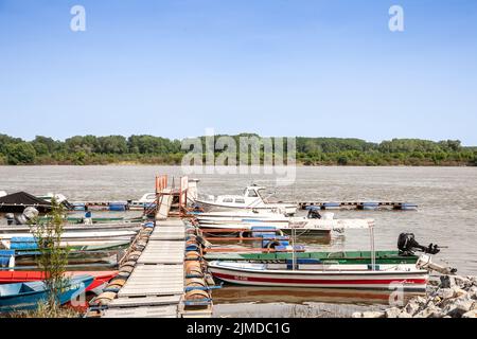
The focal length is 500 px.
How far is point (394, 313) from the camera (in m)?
12.023
